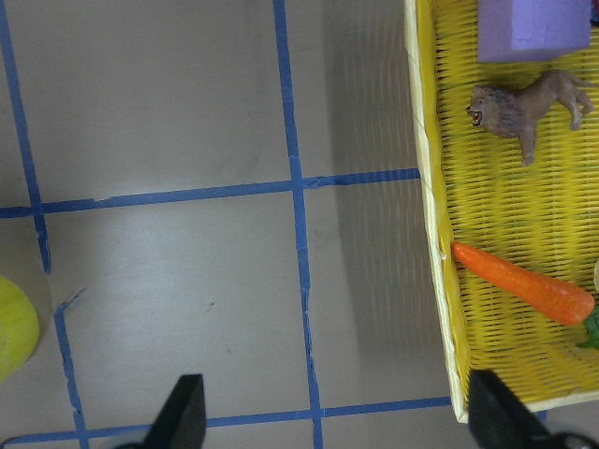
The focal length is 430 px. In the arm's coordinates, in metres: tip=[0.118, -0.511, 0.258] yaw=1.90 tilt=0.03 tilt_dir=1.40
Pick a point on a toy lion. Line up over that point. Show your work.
Toy lion: at (506, 112)
Going straight down, the gripper lands at: (309, 255)
Offset right in the image ~ 0.163 m
Offset up in the image ~ 0.123 m
Image right, in the arm's axes = (cos(yaw), sin(yaw)) = (cos(1.90), sin(1.90)) = (-0.323, 0.946)
Image up, in the arm's axes = (-sin(yaw), cos(yaw)) = (-0.946, -0.323)
Move = offset right * image right + offset up * image up = 0.163 * (-0.323, 0.946) + 0.123 * (-0.946, -0.323) = (-0.169, 0.114) m
Target = tip + move = (0.118, -0.511) + (-0.169, 0.114) = (-0.051, -0.397) m
Length of the move = sqrt((-0.169)**2 + 0.114**2) = 0.204 m
Lined up to begin with (within 0.02 m)? 0.204 >= 0.02, so no
